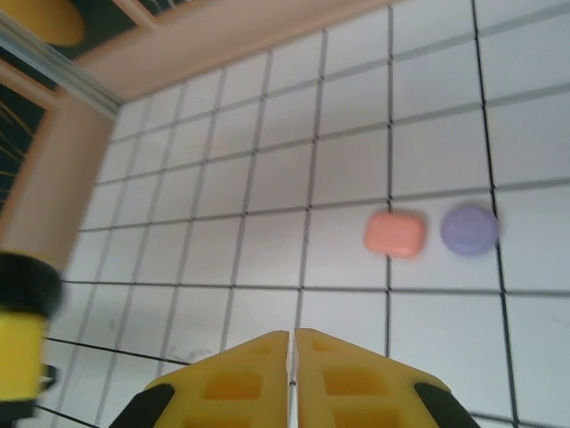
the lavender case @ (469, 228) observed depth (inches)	12.5
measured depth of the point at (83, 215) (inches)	27.8
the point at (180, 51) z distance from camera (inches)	26.3
